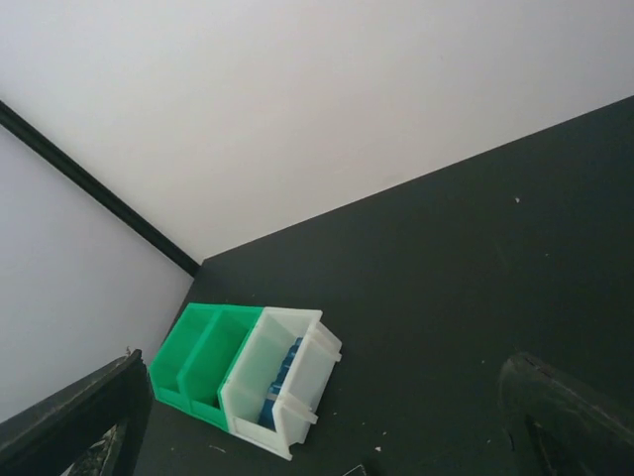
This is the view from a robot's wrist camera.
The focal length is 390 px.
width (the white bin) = 13.1 centimetres
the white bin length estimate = 19.5 centimetres
